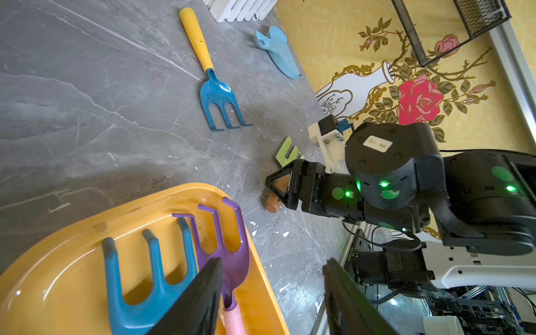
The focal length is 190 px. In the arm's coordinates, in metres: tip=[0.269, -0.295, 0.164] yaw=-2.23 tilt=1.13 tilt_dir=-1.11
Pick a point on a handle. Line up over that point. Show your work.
Handle: at (187, 14)
Going straight down, the gripper lands at: (168, 267)
Error right in the image: about -0.058 m (as if seen from straight overhead; perspective puts the point's pixel right of the landing spot)
Error up in the image: about 0.350 m
Image right, in the arm's axes = (cos(yaw), sin(yaw)) = (cos(-2.23), sin(-2.23)) = (-0.612, -0.790)
Image up, in the arm's axes = (-sin(yaw), cos(yaw)) = (0.790, -0.612)
Move = error right * image right + error up * image up = -0.058 * (-0.612, -0.790) + 0.350 * (0.790, -0.612) = (0.312, -0.168) m
Target = tip + move = (0.269, -0.295) + (0.312, -0.168) = (0.581, -0.463) m
Length of the move = sqrt(0.312^2 + (-0.168)^2) = 0.354 m
Lined up to begin with (within 0.02 m)? 0.354 >= 0.02, so no
